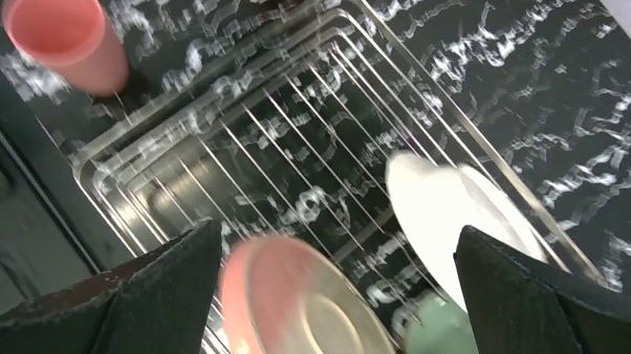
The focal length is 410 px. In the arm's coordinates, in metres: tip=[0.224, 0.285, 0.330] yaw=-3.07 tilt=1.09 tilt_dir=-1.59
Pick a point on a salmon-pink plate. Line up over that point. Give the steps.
Salmon-pink plate: pixel (312, 353)
Spot straight below the gripper: (296, 256)
Error right in the image ≈ 0.009 m
Error up in the image ≈ -0.070 m
Image right, in the arm's axes = (cos(yaw), sin(yaw)) = (cos(-3.07), sin(-3.07)) = (-0.997, -0.072)
Image up, in the arm's axes = (-sin(yaw), cos(yaw)) = (0.072, -0.997)
Move = error right · image right + error up · image up = 0.009 · (-0.997, -0.072) + (-0.070) · (0.072, -0.997) = (-0.014, 0.069) m
New position = tip + move = (0.224, 0.285) + (-0.014, 0.069) = (0.210, 0.354) m
Distance to move = √((-0.014)² + 0.069²) = 0.070 m
Lined up before moving (within 0.02 m)? 0.070 ≥ 0.02, so no
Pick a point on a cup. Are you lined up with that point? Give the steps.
Cup: pixel (55, 19)
Spot straight below the gripper: (296, 256)
Error right in the image ≈ -0.232 m
Error up in the image ≈ 0.222 m
Image right, in the arm's axes = (cos(yaw), sin(yaw)) = (cos(-3.07), sin(-3.07)) = (-0.997, -0.072)
Image up, in the arm's axes = (-sin(yaw), cos(yaw)) = (0.072, -0.997)
Move = error right · image right + error up · image up = -0.232 · (-0.997, -0.072) + 0.222 · (0.072, -0.997) = (0.247, -0.205) m
New position = tip + move = (0.224, 0.285) + (0.247, -0.205) = (0.471, 0.080) m
Distance to move = √(0.247² + (-0.205)²) = 0.321 m
Lined up (within 0.02 m)? 0.321 ≥ 0.02, so no
